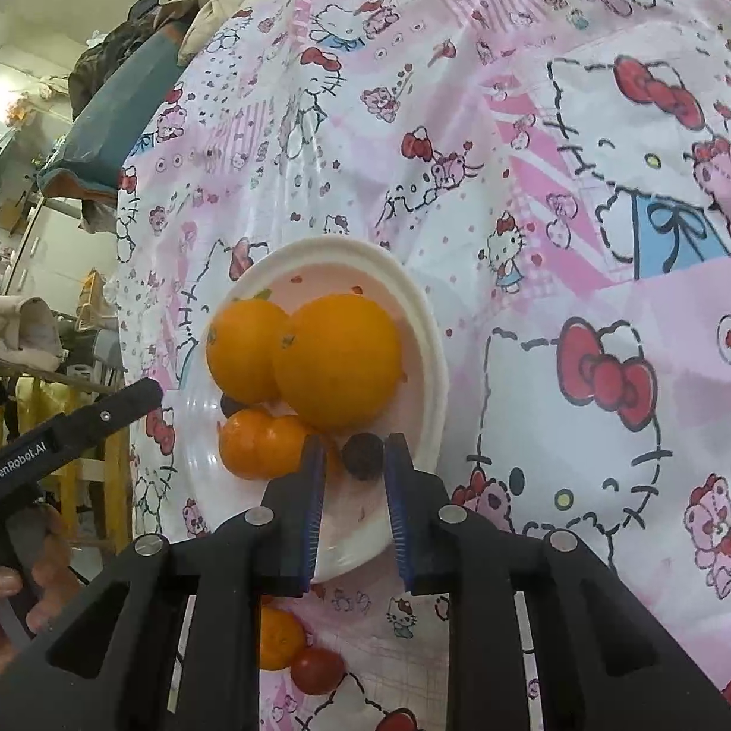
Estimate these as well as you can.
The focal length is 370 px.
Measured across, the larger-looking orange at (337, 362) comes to 5.9 cm.
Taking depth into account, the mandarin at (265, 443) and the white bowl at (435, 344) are 9.9 cm apart.
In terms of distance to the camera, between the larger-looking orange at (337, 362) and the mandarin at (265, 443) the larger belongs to the mandarin.
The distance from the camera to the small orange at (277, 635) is 15.4 cm.
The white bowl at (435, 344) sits 14.9 cm from the camera.
